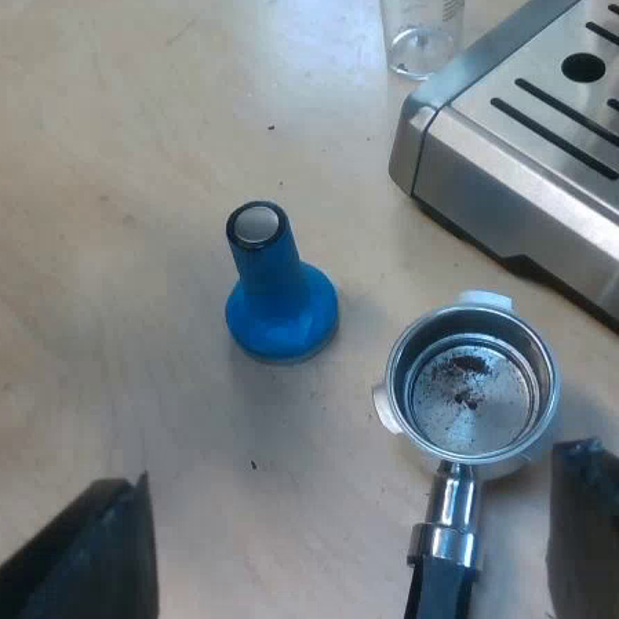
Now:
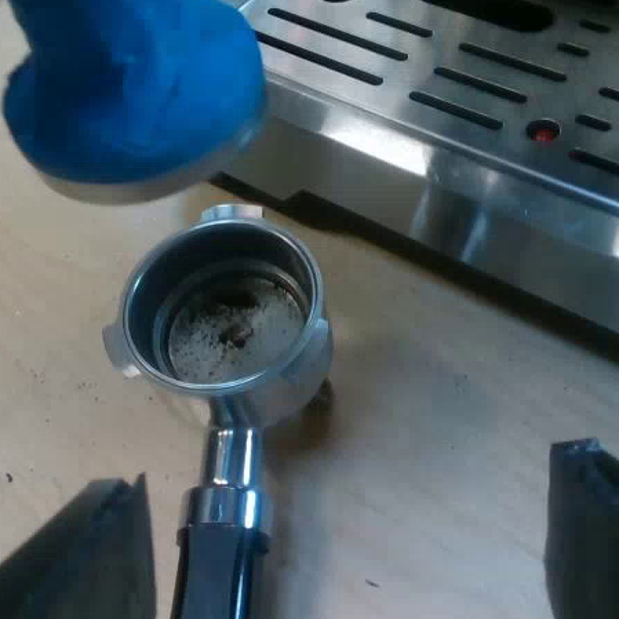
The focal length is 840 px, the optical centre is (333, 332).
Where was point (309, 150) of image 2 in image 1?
[543, 229]
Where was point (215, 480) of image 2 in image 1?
[442, 521]
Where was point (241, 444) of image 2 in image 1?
[465, 493]
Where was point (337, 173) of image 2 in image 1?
[562, 251]
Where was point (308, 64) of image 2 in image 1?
[550, 146]
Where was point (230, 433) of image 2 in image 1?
[456, 483]
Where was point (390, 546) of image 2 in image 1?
hidden
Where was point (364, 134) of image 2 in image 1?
[596, 227]
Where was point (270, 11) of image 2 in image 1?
[517, 82]
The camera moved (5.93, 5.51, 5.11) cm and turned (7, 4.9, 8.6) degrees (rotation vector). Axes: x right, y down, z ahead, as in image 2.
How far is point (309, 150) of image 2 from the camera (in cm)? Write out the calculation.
Match in image 1: (543, 229)
Lens distortion: small
Without the rotation = (543, 229) rotated by (-7, -4.9, -8.6) degrees = (457, 309)
Shift in y = 309 - 150 = 159 px
Pixels from centre = 309 - 332 = -23 px
Depth = (focal length * move down - pixels from centre * move ahead) / shift = (840 * 5.51 - (-23) * 5.11) / 159 = (4628.4 - (-117.53)) / 159 = 4745.93 / 159 = 29.8 cm
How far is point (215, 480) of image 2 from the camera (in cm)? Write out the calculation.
Match in image 1: (442, 521)
Lens distortion: small
Without the rotation = (442, 521) rotated by (-7, -4.9, -8.6) degrees = (408, 616)
Shift in x = 408 - 215 = 193 px
Pixels from centre = 408 - 333 = 75 px
Depth = (focal length * move right - pixels from centre * move ahead) / shift = (840 * 5.93 - 75 * 5.11) / 193 = (4981.2 - 383.25) / 193 = 4597.95 / 193 = 23.8 cm
